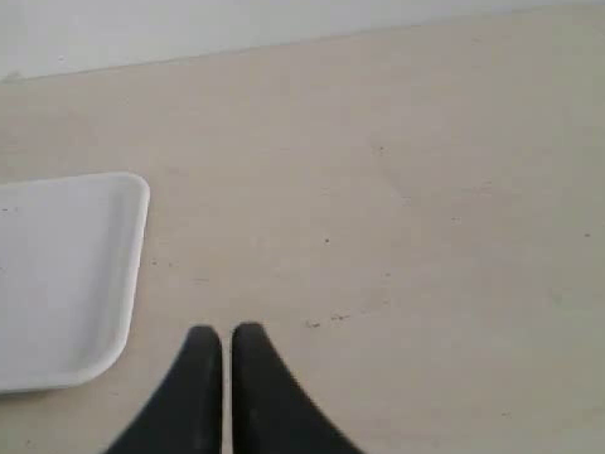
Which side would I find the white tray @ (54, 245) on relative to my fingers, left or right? Left.
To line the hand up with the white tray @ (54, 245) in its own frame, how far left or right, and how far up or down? Left 4.6 inches and down 4.1 inches.
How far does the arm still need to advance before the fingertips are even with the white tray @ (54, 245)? 11.4 inches.
